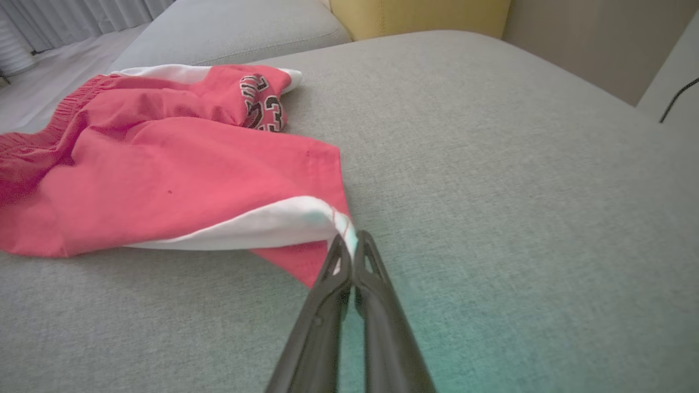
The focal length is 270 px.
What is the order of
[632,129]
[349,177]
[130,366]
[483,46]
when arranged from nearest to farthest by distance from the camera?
[130,366] → [349,177] → [632,129] → [483,46]

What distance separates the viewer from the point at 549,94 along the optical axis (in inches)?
9.35

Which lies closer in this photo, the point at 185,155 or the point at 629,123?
the point at 185,155

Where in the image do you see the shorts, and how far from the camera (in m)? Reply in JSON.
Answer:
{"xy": [164, 174], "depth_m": 0.141}

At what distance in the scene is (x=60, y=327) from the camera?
0.433 feet

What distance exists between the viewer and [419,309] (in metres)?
0.13

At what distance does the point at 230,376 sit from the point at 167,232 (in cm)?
7.1

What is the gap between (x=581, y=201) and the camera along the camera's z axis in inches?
6.25

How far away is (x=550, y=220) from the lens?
0.499ft

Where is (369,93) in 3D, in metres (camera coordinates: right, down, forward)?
(0.019, -0.117, 0.251)

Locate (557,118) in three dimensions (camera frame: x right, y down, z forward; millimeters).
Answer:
(167, -81, 211)

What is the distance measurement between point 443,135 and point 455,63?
146mm

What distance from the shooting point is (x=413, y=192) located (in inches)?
6.66

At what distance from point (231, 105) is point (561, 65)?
60.8 cm

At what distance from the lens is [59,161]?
183mm

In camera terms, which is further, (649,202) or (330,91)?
(330,91)

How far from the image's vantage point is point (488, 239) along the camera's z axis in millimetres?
147

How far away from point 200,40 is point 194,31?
2.06 inches
